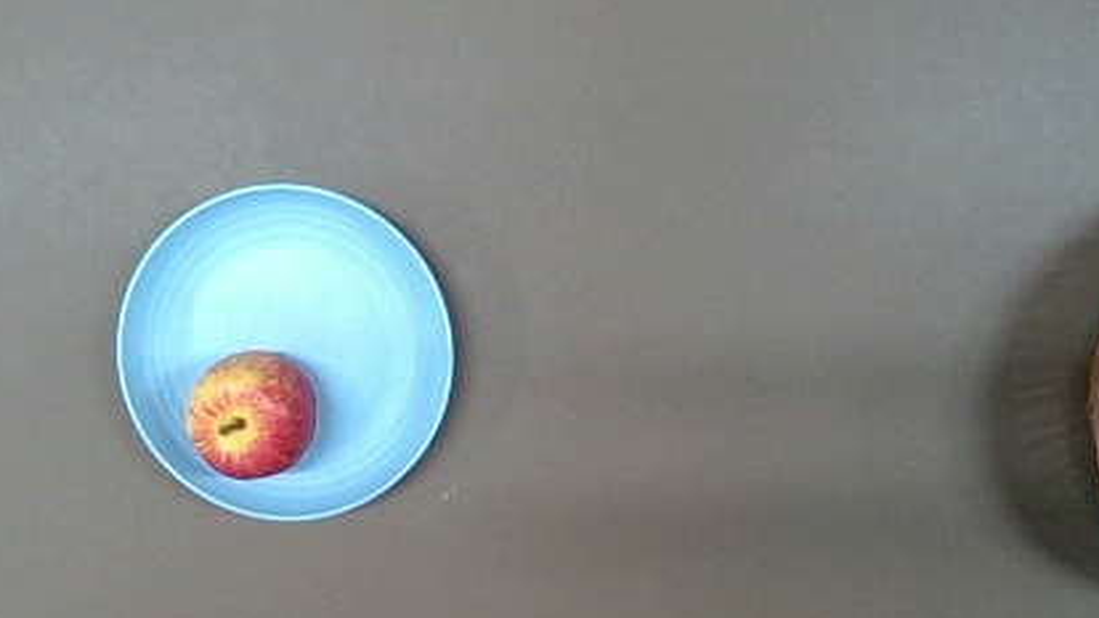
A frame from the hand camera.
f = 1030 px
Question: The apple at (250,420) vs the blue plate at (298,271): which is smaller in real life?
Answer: The apple.

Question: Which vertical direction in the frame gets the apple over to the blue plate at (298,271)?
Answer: Up.

